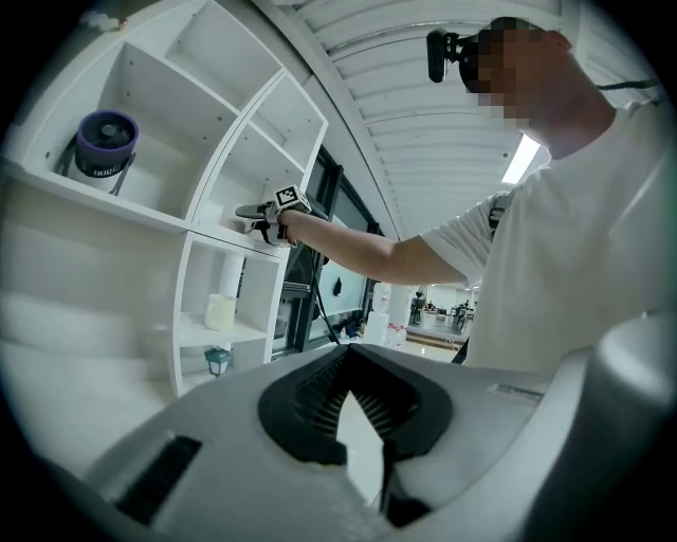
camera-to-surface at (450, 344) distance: 344.6 centimeters
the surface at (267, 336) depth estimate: 46.6 centimeters
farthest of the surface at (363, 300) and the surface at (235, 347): the surface at (363, 300)
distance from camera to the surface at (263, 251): 43.6 centimeters
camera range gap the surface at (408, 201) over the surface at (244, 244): 226.9 centimeters
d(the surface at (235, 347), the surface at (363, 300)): 266.7 centimeters
